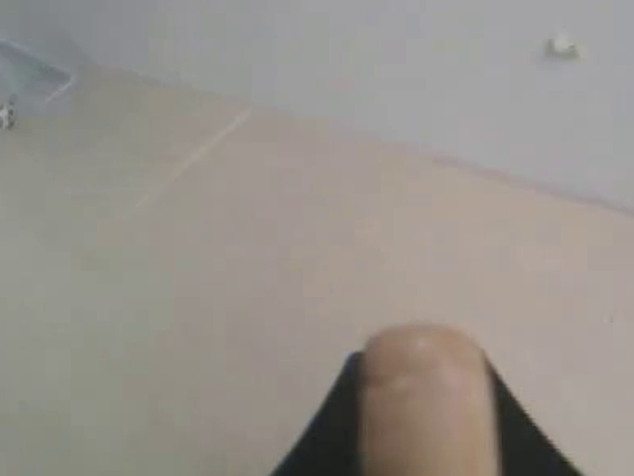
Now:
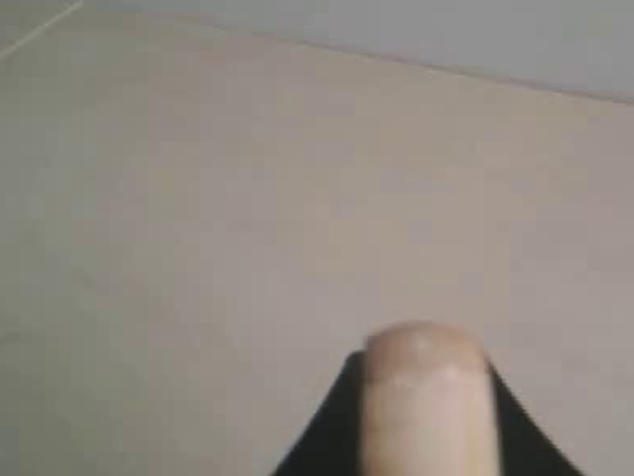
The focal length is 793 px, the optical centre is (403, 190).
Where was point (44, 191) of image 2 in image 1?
[177, 354]
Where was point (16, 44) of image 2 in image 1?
[179, 181]
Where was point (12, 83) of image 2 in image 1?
[170, 225]
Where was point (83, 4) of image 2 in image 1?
[239, 135]
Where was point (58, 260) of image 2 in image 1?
[176, 442]
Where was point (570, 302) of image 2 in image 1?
out of view
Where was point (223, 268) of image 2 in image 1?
hidden
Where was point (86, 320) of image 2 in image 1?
out of view
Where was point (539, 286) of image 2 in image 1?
out of view
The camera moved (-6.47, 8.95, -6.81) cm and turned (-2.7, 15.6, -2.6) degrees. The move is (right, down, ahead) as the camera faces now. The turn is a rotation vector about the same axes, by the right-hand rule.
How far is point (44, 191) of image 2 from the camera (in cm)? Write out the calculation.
Same point in image 1: (177, 354)
Lens distortion: small
Corrected for the turn = (177, 354) rotated by (2.7, -15.6, 2.6) degrees = (-87, 317)
Disparity in x = -87 - 44 = -131 px
Pixels from centre = -87 - 403 = -490 px
Depth = (focal length · move right - pixels from centre · move ahead) / disparity = (793 · (-6.47) - (-490) · (-6.81)) / (-131) = (-5130.71 - 3336.9) / (-131) = -8467.61 / (-131) = 64.6 cm
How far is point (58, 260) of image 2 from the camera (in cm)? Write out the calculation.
Same point in image 1: (176, 442)
Lens distortion: small
Corrected for the turn = (176, 442) rotated by (2.7, -15.6, 2.6) degrees = (-91, 414)
Disparity in y = 414 - 260 = 154 px
Pixels from centre = 414 - 190 = 224 px
Depth = (focal length · move down - pixels from centre · move ahead) / disparity = (793 · 8.95 - 224 · (-6.81)) / 154 = (7097.35 - (-1525.44)) / 154 = 8622.79 / 154 = 56.0 cm
